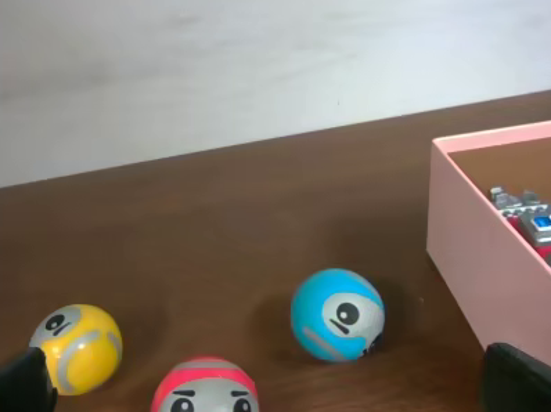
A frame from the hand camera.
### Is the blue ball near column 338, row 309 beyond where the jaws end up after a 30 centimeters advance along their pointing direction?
nope

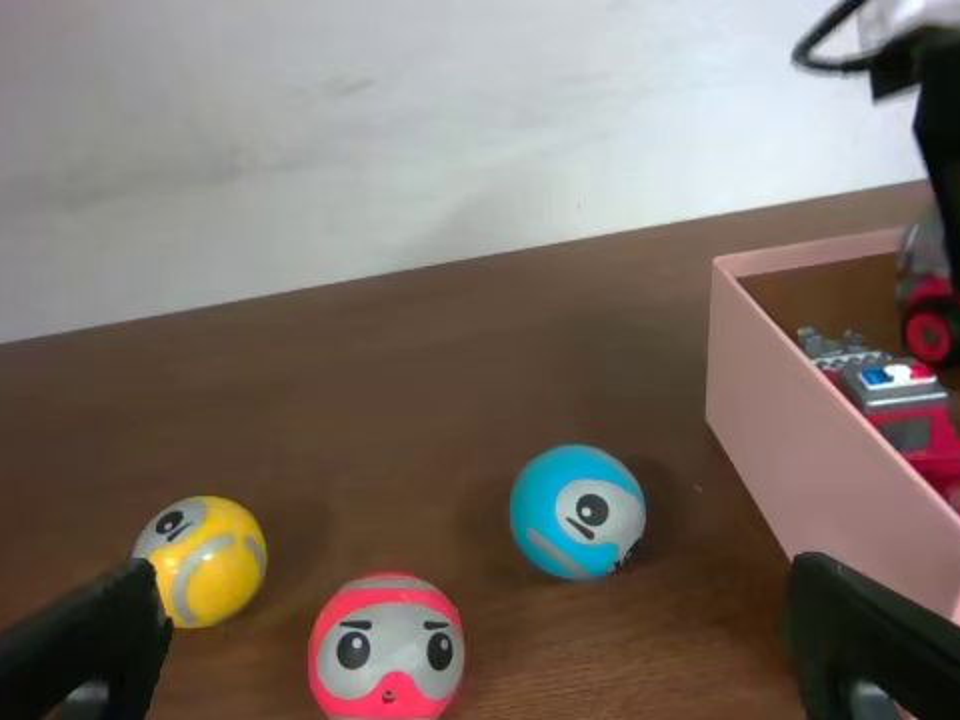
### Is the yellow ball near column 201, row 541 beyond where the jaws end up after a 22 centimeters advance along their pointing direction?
nope

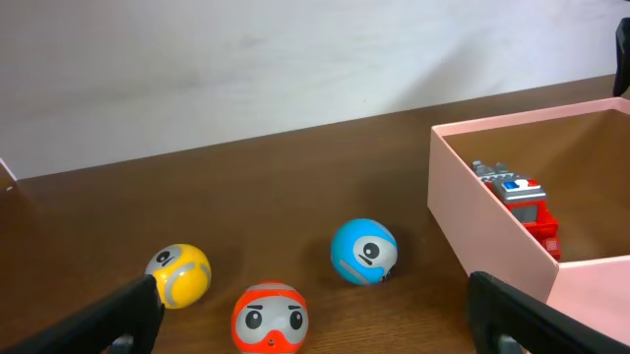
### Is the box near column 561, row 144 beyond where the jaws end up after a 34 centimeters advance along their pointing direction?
nope

